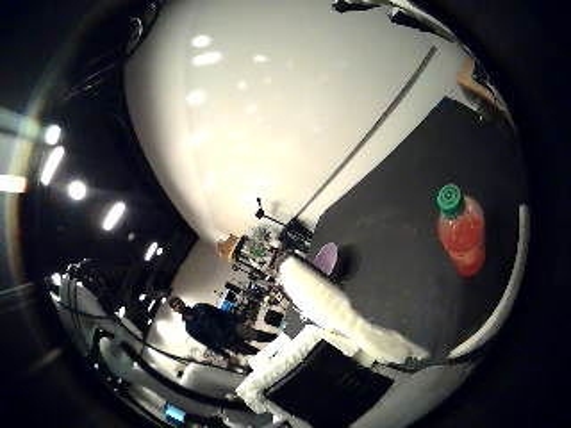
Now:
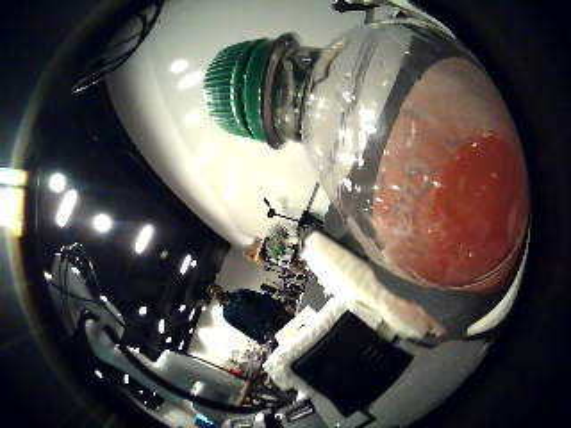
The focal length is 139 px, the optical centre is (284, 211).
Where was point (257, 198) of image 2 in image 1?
[248, 195]
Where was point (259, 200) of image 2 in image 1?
[250, 198]
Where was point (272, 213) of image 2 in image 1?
[261, 214]
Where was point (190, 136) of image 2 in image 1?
[195, 115]
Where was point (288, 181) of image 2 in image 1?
[286, 186]
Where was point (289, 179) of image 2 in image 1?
[289, 184]
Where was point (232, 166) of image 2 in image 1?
[232, 159]
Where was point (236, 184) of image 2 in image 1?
[229, 177]
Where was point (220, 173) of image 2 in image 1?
[215, 162]
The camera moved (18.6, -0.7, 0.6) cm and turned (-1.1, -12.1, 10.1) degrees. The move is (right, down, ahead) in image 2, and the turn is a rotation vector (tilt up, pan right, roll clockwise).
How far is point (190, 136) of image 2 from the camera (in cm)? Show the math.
In image 1: (195, 115)
Lens distortion: too large to triangulate
Depth by eye ≈ 99.6 cm
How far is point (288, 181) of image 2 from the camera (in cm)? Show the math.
In image 1: (286, 186)
Lens distortion: small
Corrected for the turn = (286, 186) rotated by (1.1, 12.1, -10.1) degrees = (311, 180)
Shift in x = 311 - 288 = 23 px
Pixels from centre = 311 - 284 = 27 px
Depth = (focal length * move right - pixels from centre * move ahead) / shift = (139 * 18.6 - 27 * 0.6) / 23 = (2585.4 - 16.2) / 23 = 2569.2 / 23 = 111.7 cm
